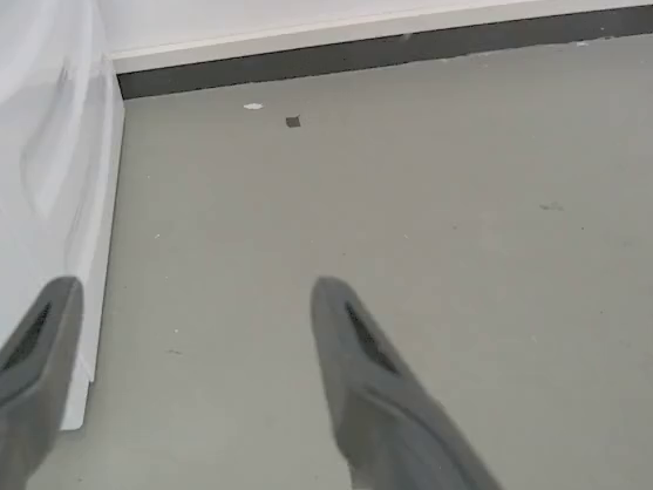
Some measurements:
Q1. Which is nearest the camera out of the point at (136,73) and the point at (375,269)? Return JSON.
A1. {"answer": "point at (375,269)"}

Q2. Camera distance of the point at (376,110)? (in cm) Return JSON.
A2. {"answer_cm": 76.0}

Q3. Not the pixel distance, the real one: how far is the point at (333,210) from the point at (213,184)? (in cm) Return JSON.
A3. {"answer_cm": 14.2}

Q4. Looking at this photo, what's the depth of the point at (249,141)? (in cm) Return JSON.
A4. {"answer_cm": 72.2}

Q5. The point at (333,210) or the point at (1,142), which one's closer? Return JSON.
A5. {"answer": "point at (1,142)"}

